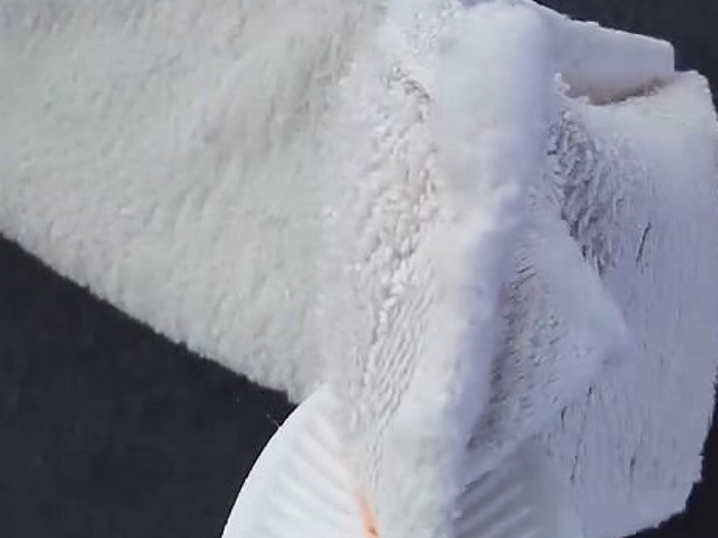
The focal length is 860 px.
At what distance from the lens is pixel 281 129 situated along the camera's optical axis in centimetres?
21.9

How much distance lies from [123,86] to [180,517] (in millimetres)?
124

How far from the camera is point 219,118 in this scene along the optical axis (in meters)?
0.22

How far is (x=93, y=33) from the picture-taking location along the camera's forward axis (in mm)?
246

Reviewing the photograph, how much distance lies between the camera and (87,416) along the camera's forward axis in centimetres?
23.2

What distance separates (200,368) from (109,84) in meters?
0.09

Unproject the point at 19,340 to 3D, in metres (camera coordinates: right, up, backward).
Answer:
(-0.106, -0.023, -0.246)

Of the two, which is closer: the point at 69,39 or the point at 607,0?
the point at 607,0

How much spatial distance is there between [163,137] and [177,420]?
78mm

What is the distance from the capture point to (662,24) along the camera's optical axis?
7.60 inches

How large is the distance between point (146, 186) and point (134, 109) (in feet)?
0.08

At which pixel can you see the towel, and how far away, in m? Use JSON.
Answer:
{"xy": [203, 140], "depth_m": 0.225}

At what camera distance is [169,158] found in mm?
228

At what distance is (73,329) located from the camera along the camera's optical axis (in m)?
0.24

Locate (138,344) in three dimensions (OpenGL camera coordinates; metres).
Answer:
(-0.061, -0.021, -0.229)

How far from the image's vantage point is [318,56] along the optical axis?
218 mm
